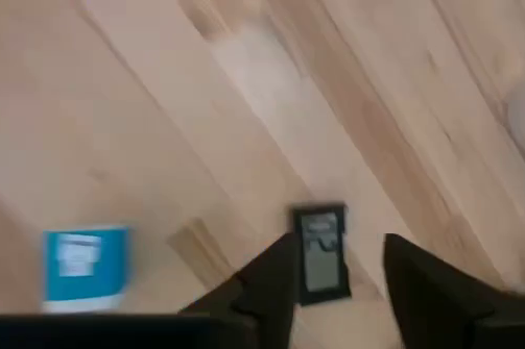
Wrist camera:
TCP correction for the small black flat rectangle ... 0.2 in to the left, then 2.2 in down.
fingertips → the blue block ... 4.7 in.
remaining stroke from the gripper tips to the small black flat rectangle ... 3.5 in.
